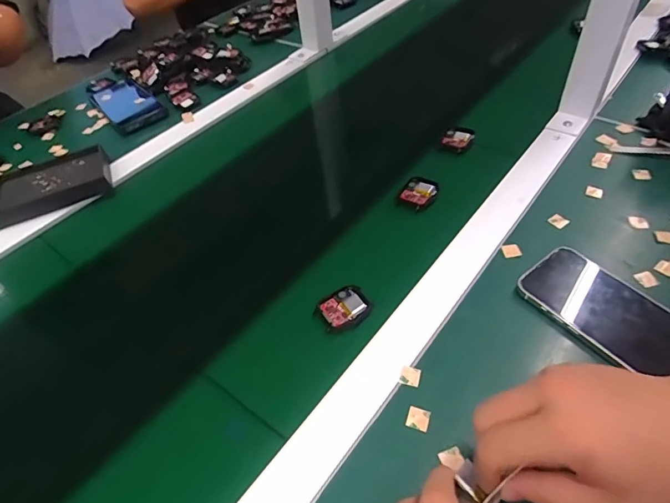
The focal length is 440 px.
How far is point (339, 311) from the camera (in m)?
0.390
